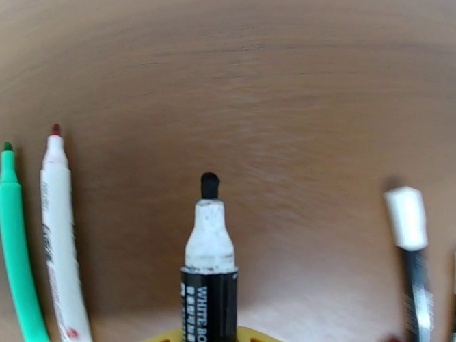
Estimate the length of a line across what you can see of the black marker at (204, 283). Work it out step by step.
True size ≈ 1.4 cm
Opposite edges: (182, 283), (236, 283)
Size in the image = 236 - 182 = 54 px
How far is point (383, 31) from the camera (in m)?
0.15
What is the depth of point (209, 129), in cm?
14.3
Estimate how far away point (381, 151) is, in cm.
14.5
